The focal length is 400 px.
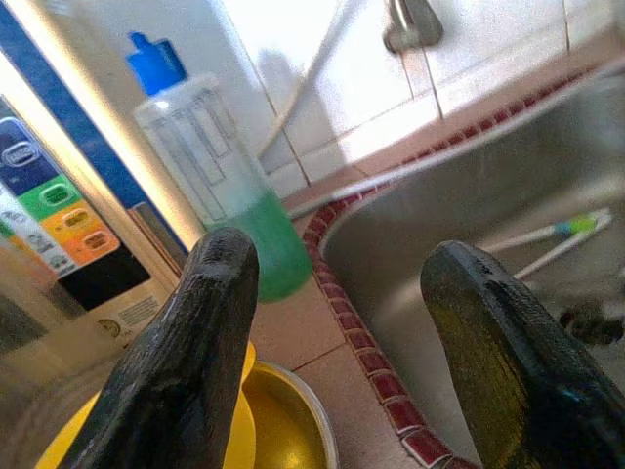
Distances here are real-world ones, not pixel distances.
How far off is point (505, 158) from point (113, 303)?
406 mm

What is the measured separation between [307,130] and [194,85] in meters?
0.215

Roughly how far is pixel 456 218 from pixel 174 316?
0.416 meters

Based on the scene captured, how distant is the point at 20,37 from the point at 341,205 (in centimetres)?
28.4

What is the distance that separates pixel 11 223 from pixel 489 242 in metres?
0.450

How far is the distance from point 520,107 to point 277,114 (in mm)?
267

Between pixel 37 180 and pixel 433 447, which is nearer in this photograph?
pixel 433 447

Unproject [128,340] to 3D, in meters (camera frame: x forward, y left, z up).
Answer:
(0.297, 0.142, -0.080)

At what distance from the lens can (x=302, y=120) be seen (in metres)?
0.446

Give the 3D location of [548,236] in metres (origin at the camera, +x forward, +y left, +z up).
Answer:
(0.444, -0.267, -0.002)

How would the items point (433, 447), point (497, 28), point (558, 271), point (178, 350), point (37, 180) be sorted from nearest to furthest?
point (178, 350) < point (433, 447) < point (37, 180) < point (558, 271) < point (497, 28)

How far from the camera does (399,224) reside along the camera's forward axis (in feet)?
1.384

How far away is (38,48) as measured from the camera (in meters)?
0.216

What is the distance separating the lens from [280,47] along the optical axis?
0.413 metres

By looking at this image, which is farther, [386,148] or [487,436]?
[386,148]

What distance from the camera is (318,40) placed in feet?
1.364

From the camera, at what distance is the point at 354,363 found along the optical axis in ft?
0.763

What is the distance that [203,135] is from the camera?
0.250m

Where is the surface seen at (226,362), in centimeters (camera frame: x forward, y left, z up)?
(7.1, 1.6, -2.3)

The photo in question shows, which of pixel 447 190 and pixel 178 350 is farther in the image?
pixel 447 190

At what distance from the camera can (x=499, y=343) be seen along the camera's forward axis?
67 millimetres

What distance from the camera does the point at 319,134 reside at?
457 millimetres

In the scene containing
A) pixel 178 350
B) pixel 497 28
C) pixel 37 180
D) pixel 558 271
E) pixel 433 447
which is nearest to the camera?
pixel 178 350
